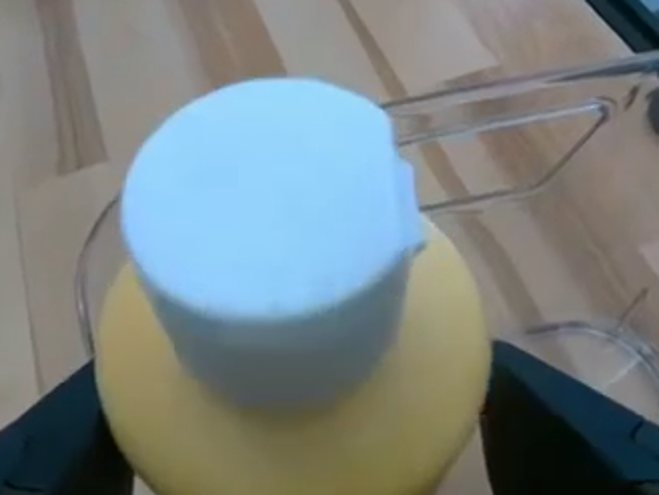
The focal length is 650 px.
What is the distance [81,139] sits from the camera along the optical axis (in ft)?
0.948

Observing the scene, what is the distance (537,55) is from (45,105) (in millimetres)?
231

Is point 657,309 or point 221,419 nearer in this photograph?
point 221,419

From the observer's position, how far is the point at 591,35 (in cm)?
31.5

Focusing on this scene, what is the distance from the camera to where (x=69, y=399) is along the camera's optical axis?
3.17 inches

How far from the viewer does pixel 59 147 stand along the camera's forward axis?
287mm

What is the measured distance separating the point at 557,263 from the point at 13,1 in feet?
1.029

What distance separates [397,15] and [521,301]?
16.2cm

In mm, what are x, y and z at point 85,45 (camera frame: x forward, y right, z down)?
(325, -127, -105)

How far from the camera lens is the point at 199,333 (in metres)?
0.057

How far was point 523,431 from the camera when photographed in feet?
0.292

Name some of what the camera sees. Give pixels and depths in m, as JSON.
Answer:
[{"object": "white cap", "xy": [287, 353], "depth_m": 0.058}]

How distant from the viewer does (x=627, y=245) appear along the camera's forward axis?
252 millimetres

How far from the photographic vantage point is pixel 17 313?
0.240 meters

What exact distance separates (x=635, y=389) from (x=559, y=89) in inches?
5.35

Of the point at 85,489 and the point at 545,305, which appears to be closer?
the point at 85,489

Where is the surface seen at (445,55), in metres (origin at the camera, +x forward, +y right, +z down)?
(0.311, 0.052, -0.088)

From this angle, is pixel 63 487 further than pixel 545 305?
No
